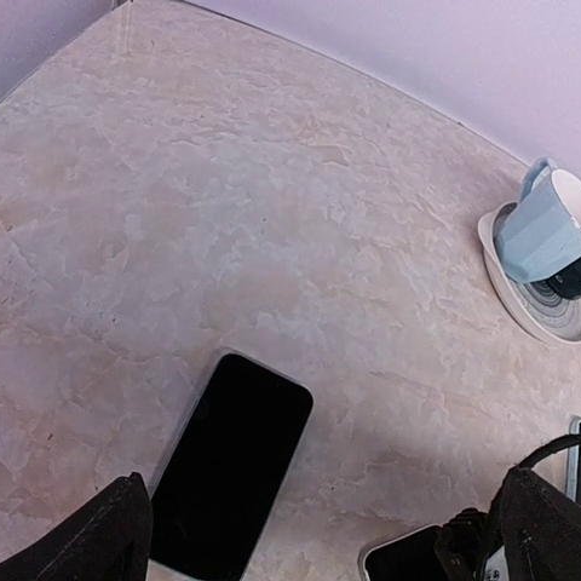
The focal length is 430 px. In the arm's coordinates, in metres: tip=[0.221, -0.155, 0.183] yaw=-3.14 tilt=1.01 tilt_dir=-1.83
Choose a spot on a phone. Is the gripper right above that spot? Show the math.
Phone: at (224, 475)
Going straight down, the gripper lands at: (214, 503)
Error right in the picture ≈ 0.006 m
Error up in the picture ≈ 0.019 m
Picture right, in the arm's axes = (cos(yaw), sin(yaw)) = (cos(-3.14), sin(-3.14)) = (-1.000, -0.002)
Picture up, in the arm's axes = (-sin(yaw), cos(yaw)) = (0.002, -1.000)
Move = error right × picture right + error up × picture up = 0.006 × (-1.000, -0.002) + 0.019 × (0.002, -1.000) = (-0.006, -0.019) m
New position = tip + move = (0.221, -0.155) + (-0.006, -0.019) = (0.215, -0.174) m
Length of the move = √((-0.006)² + (-0.019)²) = 0.01992 m
Lined up (within 0.02 m)? 0.01992 < 0.02, so yes
